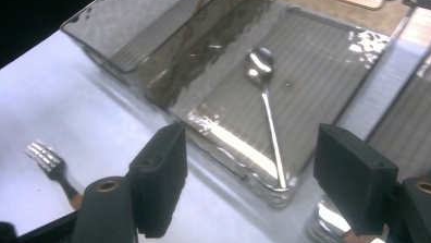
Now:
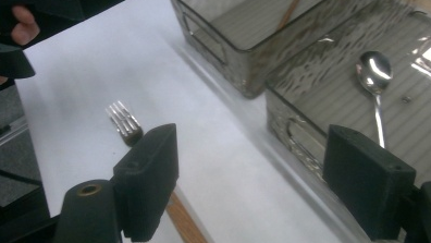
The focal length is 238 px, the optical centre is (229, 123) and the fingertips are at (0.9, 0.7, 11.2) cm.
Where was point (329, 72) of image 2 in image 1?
[225, 72]
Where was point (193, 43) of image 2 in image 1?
[104, 71]
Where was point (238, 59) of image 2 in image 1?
[133, 79]
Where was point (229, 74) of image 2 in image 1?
[136, 94]
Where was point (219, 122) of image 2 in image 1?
[135, 138]
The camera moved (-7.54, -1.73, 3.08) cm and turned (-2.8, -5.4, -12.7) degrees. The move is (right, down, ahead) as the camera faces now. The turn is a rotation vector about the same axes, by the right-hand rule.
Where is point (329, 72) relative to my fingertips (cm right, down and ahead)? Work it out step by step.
In image 1: (225, 72)
Lens distortion: small
Corrected for the turn = (225, 72) rotated by (2.8, 5.4, 12.7) degrees = (260, 62)
Disparity in x = 260 - 329 = -69 px
Pixels from centre = 260 - 229 = 31 px
Depth = (focal length * move right - pixels from centre * move ahead) / disparity = (238 * (-7.54) - 31 * 3.08) / (-69) = (-1794.52 - 95.48) / (-69) = -1890 / (-69) = 27.4 cm
Right of the camera = (x - centre x) * depth / focal length = (329 - 229) * 27.4 / 238 = 11.5 cm
Down from the camera = (y - centre y) * depth / focal length = (72 - 123) * 27.4 / 238 = -5.9 cm
From the fingertips = (right, down, depth) - fingertips = (11.5, -5.9, 27.4) - (0.9, 0.7, 11.2) = (10.6, -6.6, 16.2) cm
Between the fingers? no
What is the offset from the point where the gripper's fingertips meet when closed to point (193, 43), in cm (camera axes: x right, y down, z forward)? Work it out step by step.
In image 1: (104, 71)
Lens distortion: small
Corrected for the turn = (104, 71) rotated by (2.8, 5.4, 12.7) degrees = (145, 38)
Disparity in x = 145 - 193 = -48 px
Pixels from centre = 145 - 229 = -84 px
Depth = (focal length * move right - pixels from centre * move ahead) / disparity = (238 * (-7.54) - (-84) * 3.08) / (-48) = (-1794.52 - (-258.72)) / (-48) = -1535.8 / (-48) = 32.0 cm
Right of the camera = (x - centre x) * depth / focal length = (193 - 229) * 32.0 / 238 = -4.8 cm
Down from the camera = (y - centre y) * depth / focal length = (43 - 123) * 32.0 / 238 = -10.8 cm
From the fingertips = (right, down, depth) - fingertips = (-4.8, -10.8, 32.0) - (0.9, 0.7, 11.2) = (-5.7, -11.5, 20.8) cm
Between the fingers? no
